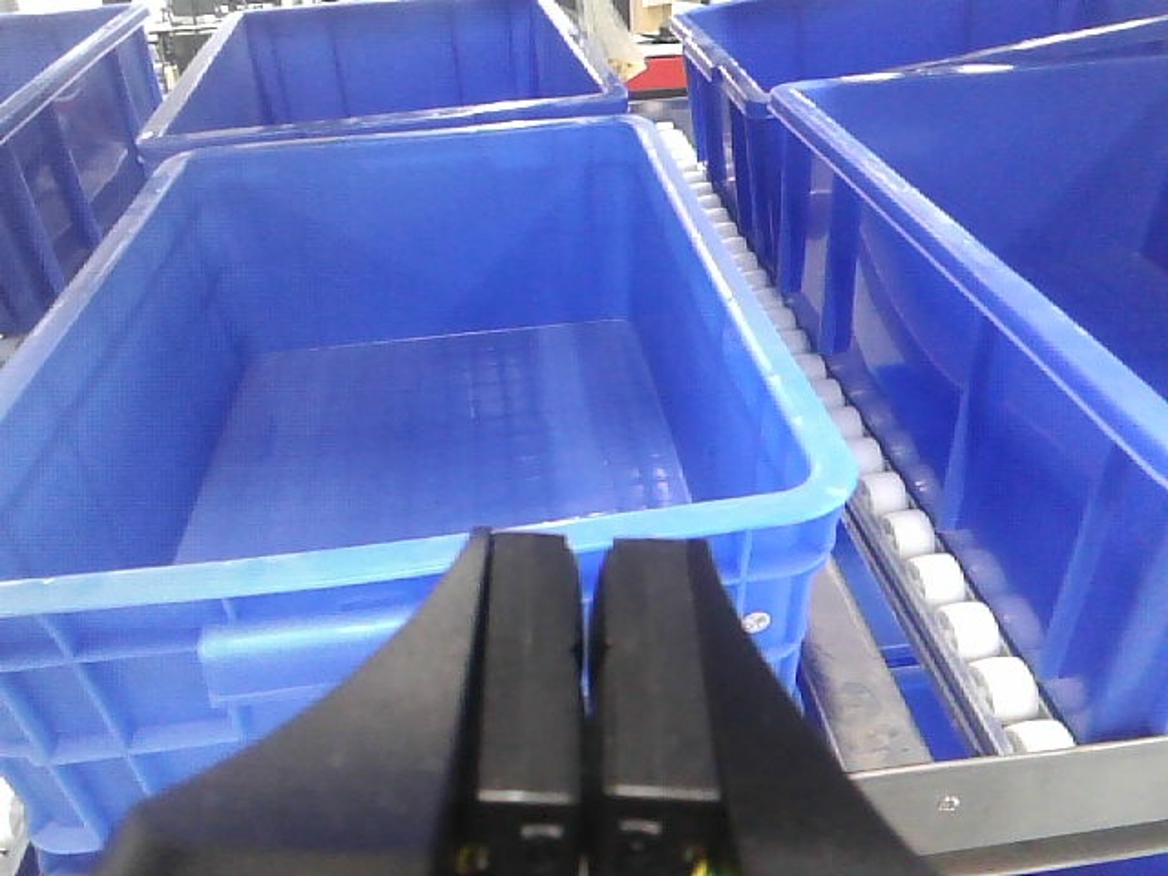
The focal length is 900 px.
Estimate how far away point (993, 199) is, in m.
0.74
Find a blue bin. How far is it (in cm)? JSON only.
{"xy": [407, 64], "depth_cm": 105.5}
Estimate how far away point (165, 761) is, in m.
0.32
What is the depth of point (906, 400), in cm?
52.0
